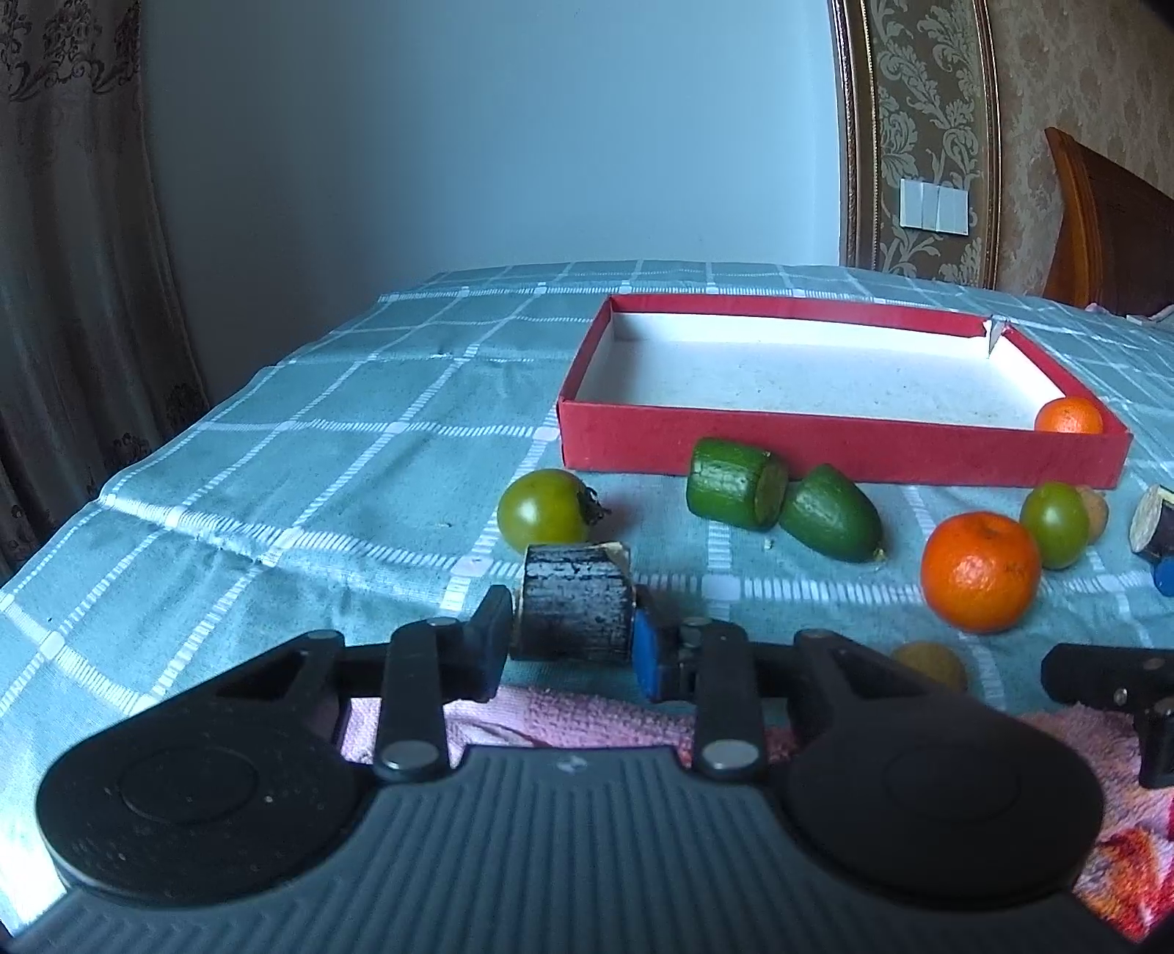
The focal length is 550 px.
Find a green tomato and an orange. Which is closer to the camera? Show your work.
Green tomato: pixel (544, 505), depth ≈ 18.4 cm
Orange: pixel (980, 561), depth ≈ 13.1 cm
Depths: 13.1 < 18.4
Closer to the camera: orange
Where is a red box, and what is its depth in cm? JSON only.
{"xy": [878, 392], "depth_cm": 29.5}
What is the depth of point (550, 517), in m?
0.183
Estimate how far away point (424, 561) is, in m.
0.201
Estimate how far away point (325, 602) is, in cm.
18.3
